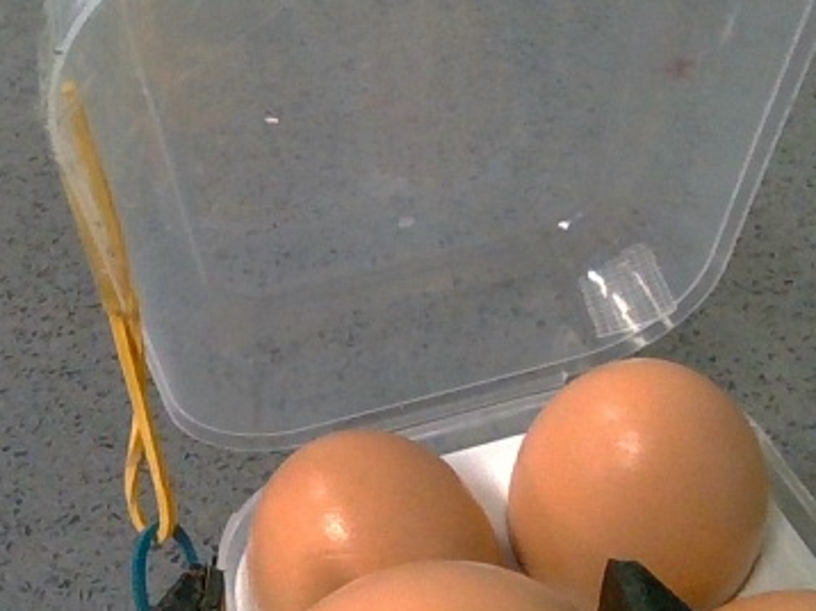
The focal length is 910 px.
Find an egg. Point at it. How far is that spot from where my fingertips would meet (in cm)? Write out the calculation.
Where the fingertips would meet: at (390, 596), depth ≈ 10.0 cm
Egg: at (639, 466), depth ≈ 13.8 cm
Ahead = object depth − fingertip depth = 13.8 − 10.0 = 3.8 cm
Right of the fingertips ≈ 4.1 cm
Down from the fingertips ≈ -1.1 cm
Straight-line distance = √(ahead² + right² + down²) = √(3.8² + 4.1² + (-1.1)²) = 5.7 cm
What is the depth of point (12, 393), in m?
0.248
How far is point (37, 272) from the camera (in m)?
0.285
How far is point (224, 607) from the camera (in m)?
0.094
